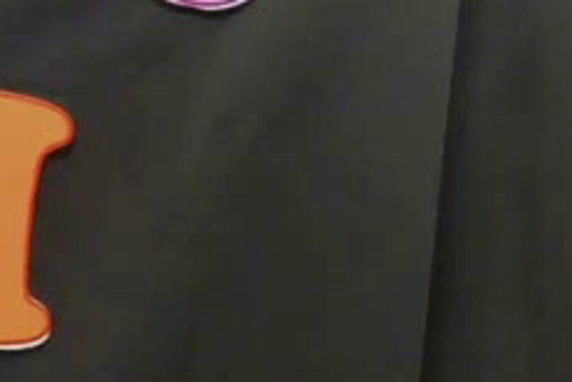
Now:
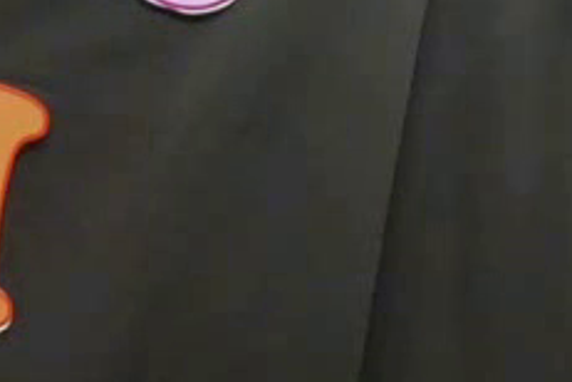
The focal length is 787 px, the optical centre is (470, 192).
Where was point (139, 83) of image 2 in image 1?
[164, 83]
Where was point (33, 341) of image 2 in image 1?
[73, 351]
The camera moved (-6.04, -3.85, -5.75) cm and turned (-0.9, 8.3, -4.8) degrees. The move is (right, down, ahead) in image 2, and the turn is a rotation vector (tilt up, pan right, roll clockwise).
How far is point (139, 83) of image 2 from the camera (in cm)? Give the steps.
Same point in image 1: (164, 83)
Lens distortion: too large to triangulate
Estimated depth ≈ 72.2 cm
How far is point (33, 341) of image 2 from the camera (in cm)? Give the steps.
Same point in image 1: (73, 351)
Lens distortion: too large to triangulate
Estimated depth ≈ 66.5 cm
